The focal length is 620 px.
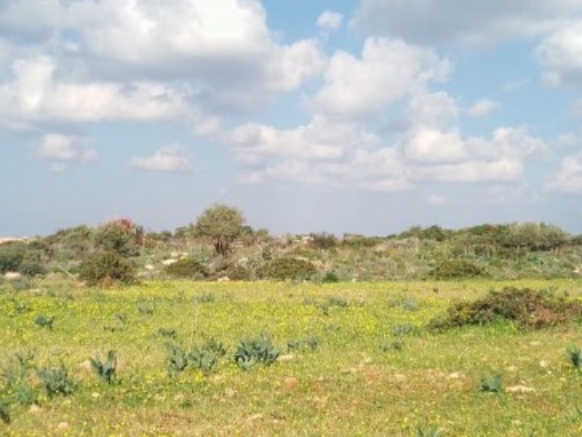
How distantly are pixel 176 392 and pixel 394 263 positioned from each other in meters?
31.9

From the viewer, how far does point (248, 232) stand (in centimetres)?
4733

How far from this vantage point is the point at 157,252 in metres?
50.6

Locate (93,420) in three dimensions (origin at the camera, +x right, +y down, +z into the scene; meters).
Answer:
(-2.26, 2.31, 6.89)

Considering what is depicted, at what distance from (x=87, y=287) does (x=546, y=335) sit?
19807 millimetres

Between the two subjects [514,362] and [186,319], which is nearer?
[514,362]

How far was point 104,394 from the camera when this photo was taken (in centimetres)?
805

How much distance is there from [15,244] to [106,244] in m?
17.4

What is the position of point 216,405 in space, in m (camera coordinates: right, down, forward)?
(-0.93, 2.35, 7.59)

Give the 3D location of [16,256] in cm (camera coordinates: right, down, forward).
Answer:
(-2061, 295, 4603)

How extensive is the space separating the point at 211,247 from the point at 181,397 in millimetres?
40508

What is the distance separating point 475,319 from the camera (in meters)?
14.1

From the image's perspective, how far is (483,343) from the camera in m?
12.0

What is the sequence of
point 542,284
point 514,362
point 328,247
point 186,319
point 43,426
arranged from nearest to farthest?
1. point 43,426
2. point 514,362
3. point 186,319
4. point 542,284
5. point 328,247

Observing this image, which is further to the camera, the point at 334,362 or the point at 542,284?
the point at 542,284

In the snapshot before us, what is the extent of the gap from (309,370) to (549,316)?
6986mm

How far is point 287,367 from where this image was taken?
982cm

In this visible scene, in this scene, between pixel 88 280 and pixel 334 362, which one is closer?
pixel 334 362

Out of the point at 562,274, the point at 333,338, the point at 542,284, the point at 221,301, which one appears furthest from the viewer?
the point at 562,274

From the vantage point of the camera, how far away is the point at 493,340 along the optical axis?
12371 mm

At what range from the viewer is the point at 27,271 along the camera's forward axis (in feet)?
131

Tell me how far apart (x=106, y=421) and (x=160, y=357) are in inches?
157

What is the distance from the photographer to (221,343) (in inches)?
443
